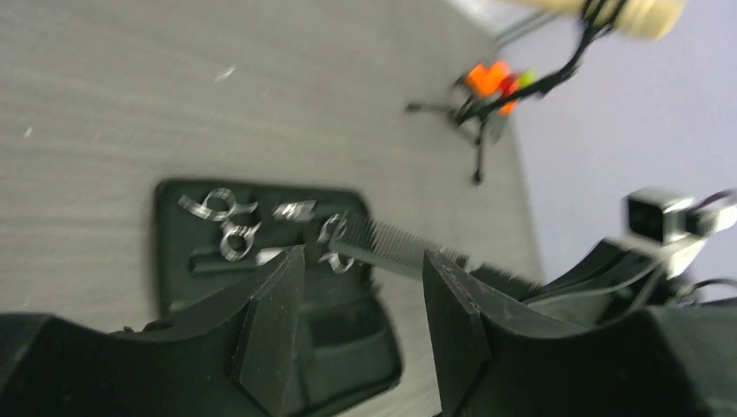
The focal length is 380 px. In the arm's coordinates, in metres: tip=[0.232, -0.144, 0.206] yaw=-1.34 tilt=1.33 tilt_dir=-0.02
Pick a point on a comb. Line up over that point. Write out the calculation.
Comb: pixel (367, 239)
Spot straight below the gripper: (180, 296)
Offset right in the image ≈ 0.187 m
Offset up in the image ≈ 0.078 m
Image right, in the arm's axes = (cos(yaw), sin(yaw)) = (cos(-1.34), sin(-1.34)) = (0.229, -0.973)
Image up, in the arm's axes = (-sin(yaw), cos(yaw)) = (0.973, 0.229)
Move = offset right × image right + offset up × image up = 0.187 × (0.229, -0.973) + 0.078 × (0.973, 0.229) = (0.119, -0.164) m
New position = tip + move = (0.232, -0.144) + (0.119, -0.164) = (0.351, -0.308) m
Length of the move = √(0.119² + (-0.164)²) = 0.203 m
Lined up before the move (within 0.02 m)? 0.203 ≥ 0.02, so no
